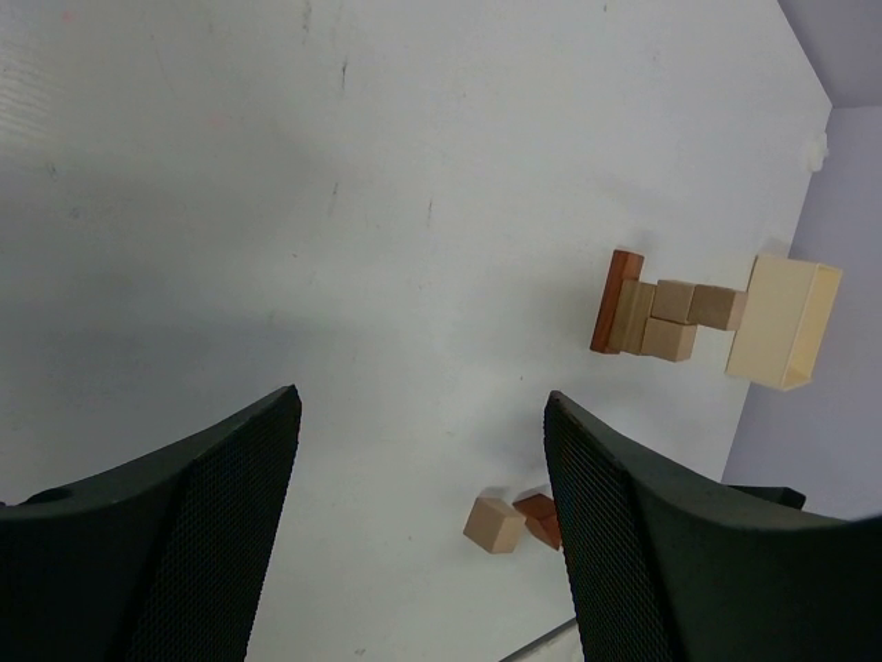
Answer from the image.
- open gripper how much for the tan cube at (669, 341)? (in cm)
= 2.8
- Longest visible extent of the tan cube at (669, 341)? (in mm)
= 40
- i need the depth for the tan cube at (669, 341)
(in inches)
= 16.6
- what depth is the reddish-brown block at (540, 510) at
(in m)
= 0.445
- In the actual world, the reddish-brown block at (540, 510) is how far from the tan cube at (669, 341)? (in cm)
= 17.2
